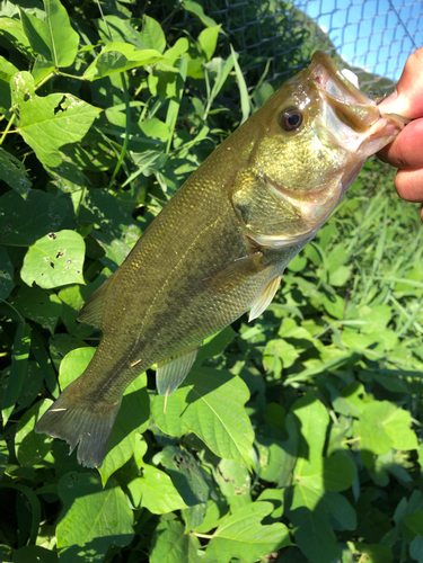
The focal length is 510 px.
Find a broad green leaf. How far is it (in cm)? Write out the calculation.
Location: (210, 412)
Edge pixels: (156, 395), (253, 438)
Apparent size = √((253 − 156)² + (438 − 395)²) = 106 px
True size ≈ 8.5 cm
Distance from the camera = focal length × true size / apparent size = 510 × 8.5 / 106 = 40.9 cm
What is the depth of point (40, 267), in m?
0.385
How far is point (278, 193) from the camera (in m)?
0.343
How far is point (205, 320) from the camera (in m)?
0.356
